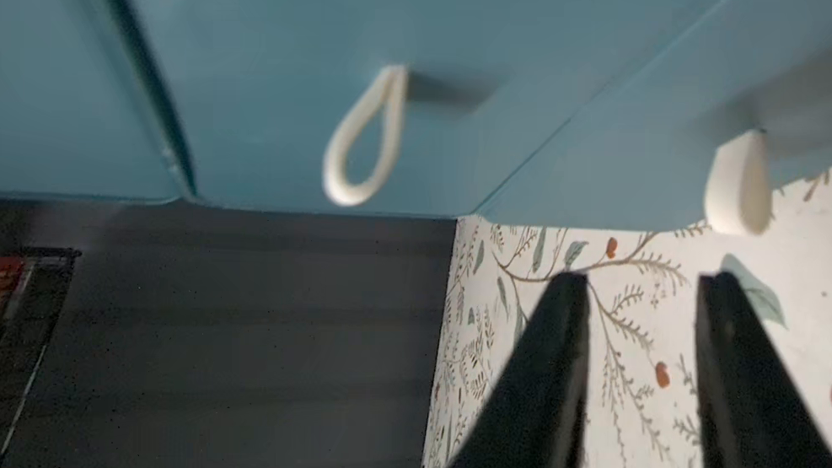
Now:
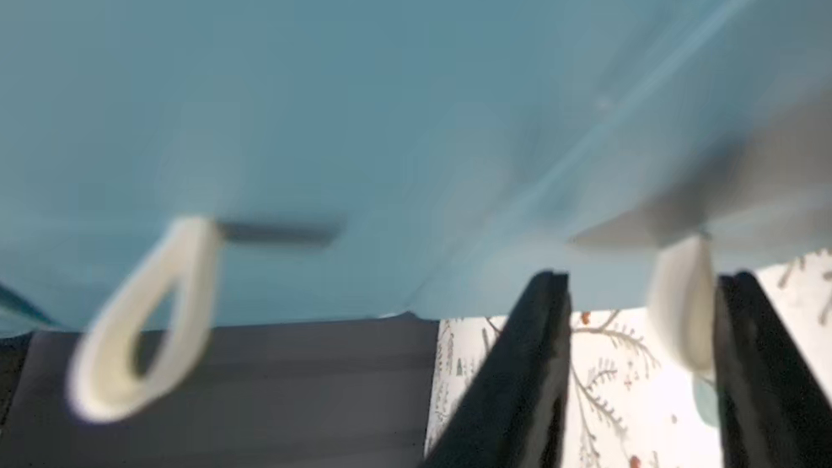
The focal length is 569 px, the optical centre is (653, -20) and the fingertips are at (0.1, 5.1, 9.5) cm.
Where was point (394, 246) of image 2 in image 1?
[528, 113]
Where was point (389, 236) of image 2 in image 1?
[530, 100]
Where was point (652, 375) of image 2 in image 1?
[679, 292]
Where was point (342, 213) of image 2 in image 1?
[503, 69]
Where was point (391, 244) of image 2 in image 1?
[527, 109]
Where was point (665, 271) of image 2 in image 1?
[724, 162]
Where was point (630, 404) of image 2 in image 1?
[657, 319]
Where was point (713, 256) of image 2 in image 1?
[766, 150]
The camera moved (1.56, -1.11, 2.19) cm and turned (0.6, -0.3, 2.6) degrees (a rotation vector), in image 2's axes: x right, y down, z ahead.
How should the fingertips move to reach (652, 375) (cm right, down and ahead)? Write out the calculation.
In image 1: (679, 292)
Lens distortion: small
Without the rotation = (679, 292) rotated by (-0.6, 0.3, -2.6) degrees = (696, 298)
Shift in y = 298 - 375 = -77 px
Pixels from centre = 298 - (-20) = 318 px
Depth = (focal length * move down - pixels from centre * move ahead) / shift = (569 * (-1.11) - 318 * 2.19) / (-77) = (-631.59 - 696.42) / (-77) = -1328.01 / (-77) = 17.2 cm
Right of the camera ~ 0.0 cm
Down from the camera ~ 11.1 cm
From the fingertips = (right, down, depth) - fingertips = (0.0, 11.1, 17.2) - (0.1, 5.1, 9.5) = (-0.1, 6.0, 7.7) cm
Would the fingertips close on that exact spot? no
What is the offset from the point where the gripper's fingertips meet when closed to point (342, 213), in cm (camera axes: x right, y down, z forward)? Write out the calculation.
In image 1: (503, 69)
Lens distortion: small
Without the rotation = (503, 69) rotated by (-0.6, 0.3, -2.6) degrees = (510, 82)
Shift in x = 510 - 342 = 168 px
Pixels from centre = 510 - 653 = -143 px
Depth = (focal length * move right - pixels from centre * move ahead) / shift = (569 * 1.56 - (-143) * 2.19) / 168 = (887.64 - (-313.17)) / 168 = 1200.81 / 168 = 7.1 cm
Right of the camera ~ -3.9 cm
Down from the camera ~ 2.7 cm
From the fingertips = (right, down, depth) - fingertips = (-3.9, 2.7, 7.1) - (0.1, 5.1, 9.5) = (-4.0, -2.4, -2.4) cm
Would the fingertips close on that exact spot? no
